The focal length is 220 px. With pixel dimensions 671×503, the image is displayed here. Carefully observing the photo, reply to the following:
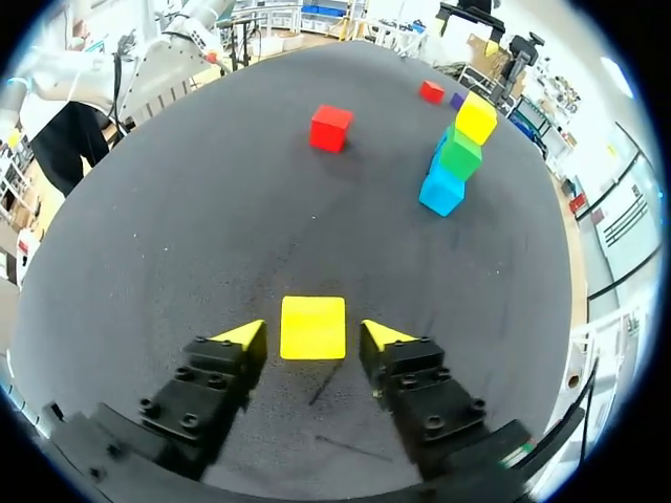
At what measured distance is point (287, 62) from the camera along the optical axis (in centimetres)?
28.8

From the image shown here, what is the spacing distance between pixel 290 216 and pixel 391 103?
0.760ft

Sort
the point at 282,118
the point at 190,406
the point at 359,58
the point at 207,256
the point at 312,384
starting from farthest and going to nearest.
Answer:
the point at 359,58
the point at 282,118
the point at 207,256
the point at 312,384
the point at 190,406

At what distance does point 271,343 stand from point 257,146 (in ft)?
0.534

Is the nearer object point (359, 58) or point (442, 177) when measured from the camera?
point (442, 177)

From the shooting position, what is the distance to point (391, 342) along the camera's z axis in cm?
8.1

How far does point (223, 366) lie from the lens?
6.6 cm

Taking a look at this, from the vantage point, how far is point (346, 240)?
150 millimetres

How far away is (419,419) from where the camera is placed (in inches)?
1.65

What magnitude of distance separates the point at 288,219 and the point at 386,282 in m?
0.078

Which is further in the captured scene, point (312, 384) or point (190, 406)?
point (312, 384)

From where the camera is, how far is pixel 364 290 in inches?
5.34

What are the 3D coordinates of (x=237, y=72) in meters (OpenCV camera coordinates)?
(-0.137, -0.279, 0.260)

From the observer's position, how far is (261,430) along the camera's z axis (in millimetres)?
91

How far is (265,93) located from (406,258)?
253mm

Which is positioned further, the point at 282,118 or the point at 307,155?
the point at 282,118

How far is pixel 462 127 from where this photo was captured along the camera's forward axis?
137 mm

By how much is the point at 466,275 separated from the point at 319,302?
12.5 cm

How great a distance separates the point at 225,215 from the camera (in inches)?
5.83

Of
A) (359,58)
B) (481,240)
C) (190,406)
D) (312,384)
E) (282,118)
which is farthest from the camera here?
(359,58)

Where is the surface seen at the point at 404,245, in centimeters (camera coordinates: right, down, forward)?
(6.0, 0.1, 15.3)

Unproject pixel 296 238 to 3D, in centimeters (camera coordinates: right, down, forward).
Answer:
(-1.7, -0.4, 14.6)

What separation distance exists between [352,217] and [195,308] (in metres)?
0.124
